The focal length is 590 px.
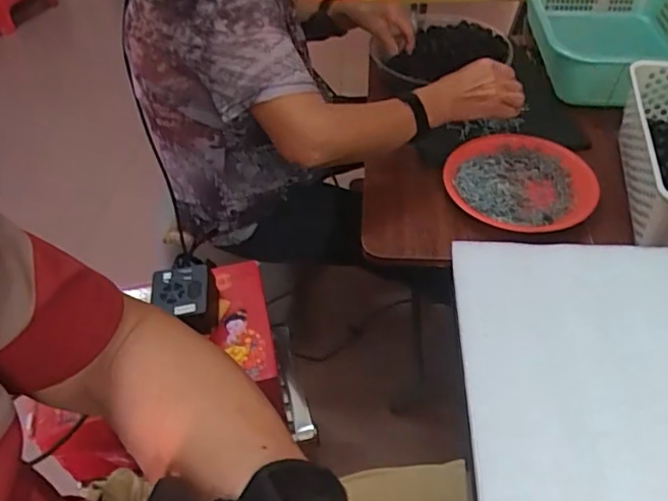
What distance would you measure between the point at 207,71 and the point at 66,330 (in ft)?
1.59

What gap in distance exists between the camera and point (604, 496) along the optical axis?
0.30 meters

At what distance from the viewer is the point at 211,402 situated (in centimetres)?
31.9

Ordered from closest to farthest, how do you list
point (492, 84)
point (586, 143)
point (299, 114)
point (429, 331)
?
point (299, 114), point (492, 84), point (586, 143), point (429, 331)

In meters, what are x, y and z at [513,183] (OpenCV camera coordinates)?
(0.248, -0.092, 0.813)

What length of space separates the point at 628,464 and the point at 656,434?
27 mm

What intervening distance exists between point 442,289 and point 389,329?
0.16 metres

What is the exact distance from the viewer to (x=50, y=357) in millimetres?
311

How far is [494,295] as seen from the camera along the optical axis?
0.39 meters

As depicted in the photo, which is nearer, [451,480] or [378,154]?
[451,480]

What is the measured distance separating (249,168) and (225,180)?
41mm

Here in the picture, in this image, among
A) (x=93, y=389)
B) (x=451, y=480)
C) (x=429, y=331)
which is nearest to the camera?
(x=93, y=389)

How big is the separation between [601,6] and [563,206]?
2.246ft

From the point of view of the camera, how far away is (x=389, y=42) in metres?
0.97

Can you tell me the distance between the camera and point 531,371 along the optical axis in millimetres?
351

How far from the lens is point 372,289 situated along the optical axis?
3.955ft

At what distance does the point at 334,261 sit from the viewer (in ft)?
3.30

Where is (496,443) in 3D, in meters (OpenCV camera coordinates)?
(0.089, 0.105, 0.322)

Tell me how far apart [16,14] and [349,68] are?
1.67 m

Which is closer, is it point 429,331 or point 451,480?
point 451,480

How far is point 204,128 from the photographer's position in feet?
2.75

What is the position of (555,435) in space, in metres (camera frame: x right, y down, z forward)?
(0.122, 0.102, 0.325)

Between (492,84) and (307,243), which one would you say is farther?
(307,243)
